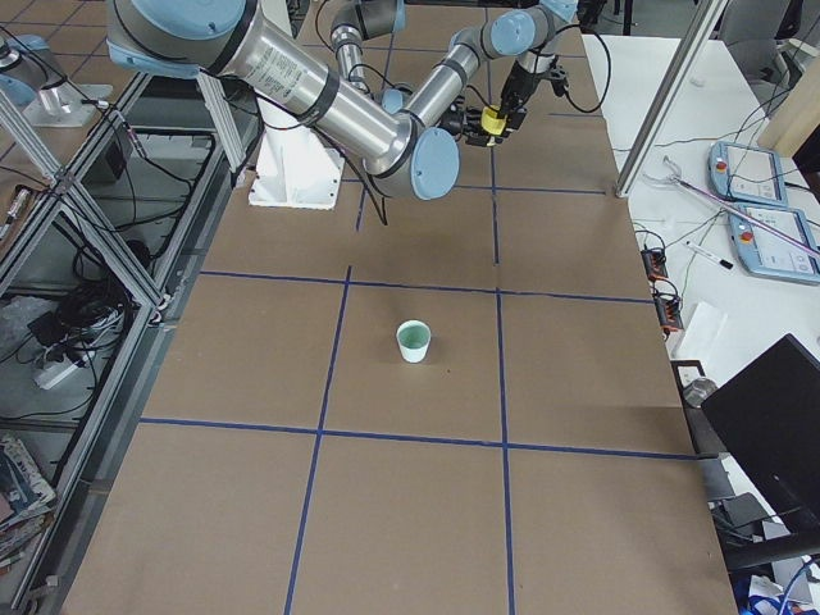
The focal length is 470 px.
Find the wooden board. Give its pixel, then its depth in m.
(796, 118), 1.599 m
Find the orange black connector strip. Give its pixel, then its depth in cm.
(668, 308), 128.1 cm
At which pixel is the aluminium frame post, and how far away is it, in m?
(693, 46), 1.056 m
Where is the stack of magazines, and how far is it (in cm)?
(26, 497), 151.8 cm
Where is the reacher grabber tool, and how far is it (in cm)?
(734, 209), 151.8 cm
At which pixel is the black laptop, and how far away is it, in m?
(766, 417), 0.828 m
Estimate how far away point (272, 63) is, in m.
0.63
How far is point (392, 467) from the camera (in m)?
0.98
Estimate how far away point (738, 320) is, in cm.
130.4
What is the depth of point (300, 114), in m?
0.70
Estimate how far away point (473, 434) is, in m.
1.02
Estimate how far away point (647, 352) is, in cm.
113.1
